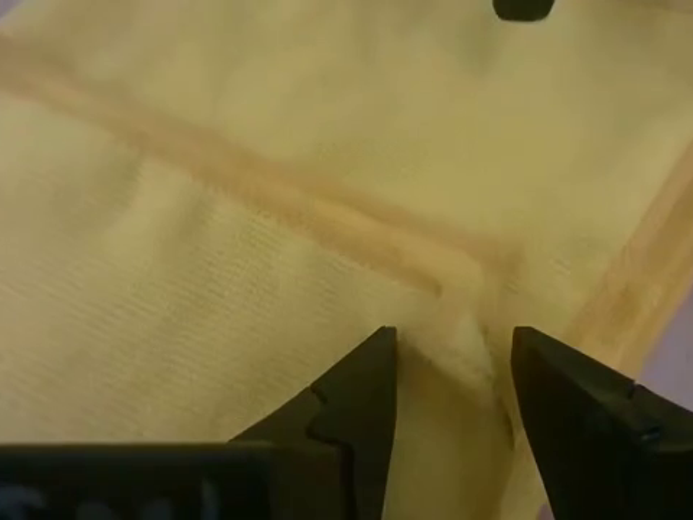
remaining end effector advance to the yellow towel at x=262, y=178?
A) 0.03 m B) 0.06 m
A
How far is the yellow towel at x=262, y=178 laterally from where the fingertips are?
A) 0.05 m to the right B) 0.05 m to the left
B
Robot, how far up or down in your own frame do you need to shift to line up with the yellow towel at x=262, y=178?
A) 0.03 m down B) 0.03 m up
B
